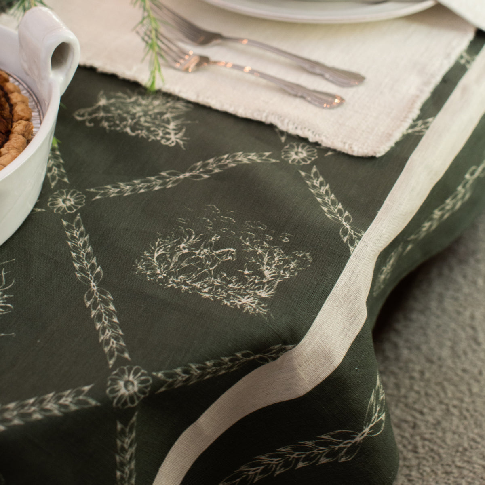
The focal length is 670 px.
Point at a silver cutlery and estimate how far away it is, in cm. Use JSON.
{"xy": [203, 60], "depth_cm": 55.6}
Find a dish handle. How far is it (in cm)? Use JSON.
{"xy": [47, 48], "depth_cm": 39.1}
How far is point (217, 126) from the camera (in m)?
0.511
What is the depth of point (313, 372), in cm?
40.6
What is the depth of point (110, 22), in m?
0.600
